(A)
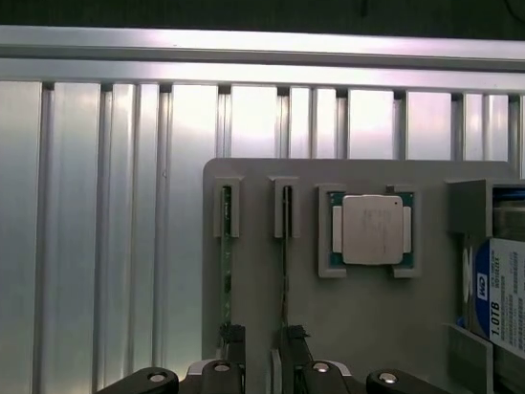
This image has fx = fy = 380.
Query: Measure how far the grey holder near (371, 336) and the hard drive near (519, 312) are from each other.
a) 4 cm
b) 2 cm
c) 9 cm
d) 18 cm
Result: c
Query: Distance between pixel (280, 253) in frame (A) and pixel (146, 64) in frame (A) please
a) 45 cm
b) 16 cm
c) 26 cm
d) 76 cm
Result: b
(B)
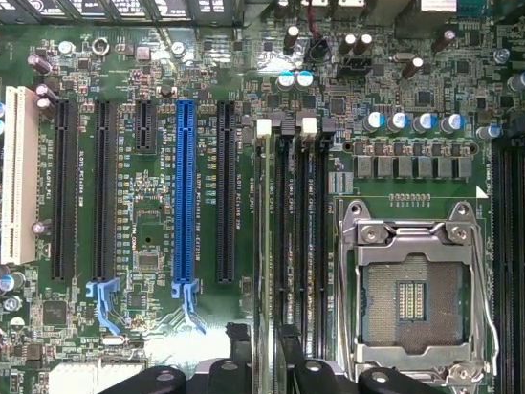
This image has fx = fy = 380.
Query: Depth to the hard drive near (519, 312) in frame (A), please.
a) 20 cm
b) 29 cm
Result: a
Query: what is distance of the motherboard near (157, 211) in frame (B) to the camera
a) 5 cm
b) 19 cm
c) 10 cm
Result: b
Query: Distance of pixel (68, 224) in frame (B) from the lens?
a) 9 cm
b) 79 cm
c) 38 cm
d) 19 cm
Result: d
